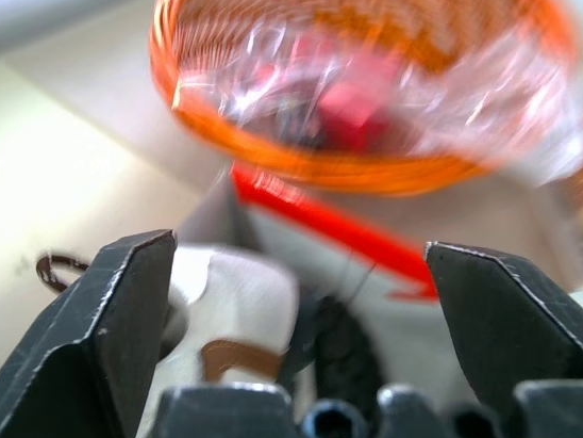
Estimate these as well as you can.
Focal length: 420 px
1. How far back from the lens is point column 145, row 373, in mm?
That's 74 mm.
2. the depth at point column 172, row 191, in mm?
It's roughly 277 mm from the lens.
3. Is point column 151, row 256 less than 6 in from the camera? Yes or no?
Yes
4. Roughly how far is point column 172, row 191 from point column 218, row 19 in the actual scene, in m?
~0.142 m
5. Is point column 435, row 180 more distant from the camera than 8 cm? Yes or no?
Yes
